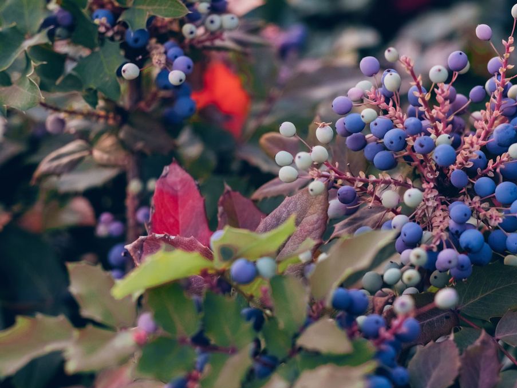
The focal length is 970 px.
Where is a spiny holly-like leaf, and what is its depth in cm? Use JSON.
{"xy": [161, 271], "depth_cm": 37.4}
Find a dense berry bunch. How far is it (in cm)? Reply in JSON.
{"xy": [439, 161], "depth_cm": 42.6}
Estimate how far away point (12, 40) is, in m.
0.494
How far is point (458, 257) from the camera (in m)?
0.413
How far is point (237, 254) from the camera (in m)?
0.396
